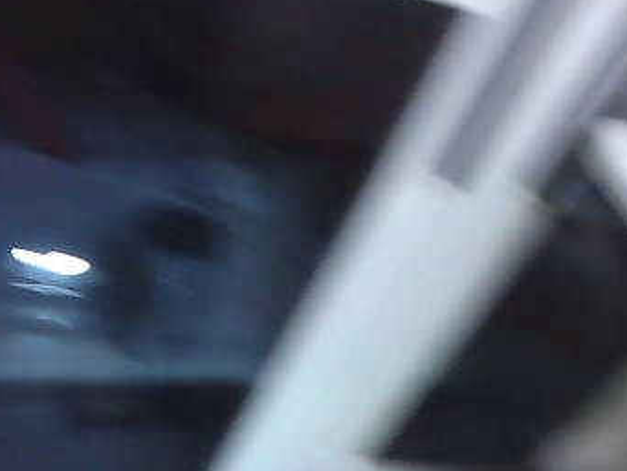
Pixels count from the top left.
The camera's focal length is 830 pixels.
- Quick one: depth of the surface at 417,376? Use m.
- roughly 0.743 metres
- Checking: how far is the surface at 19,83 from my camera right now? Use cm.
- roughly 43.5 centimetres
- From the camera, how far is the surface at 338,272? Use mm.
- roughly 609 millimetres
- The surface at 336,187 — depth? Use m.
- roughly 0.545 metres
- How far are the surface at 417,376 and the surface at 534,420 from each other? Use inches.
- roughly 7.7 inches
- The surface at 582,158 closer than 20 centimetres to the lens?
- no
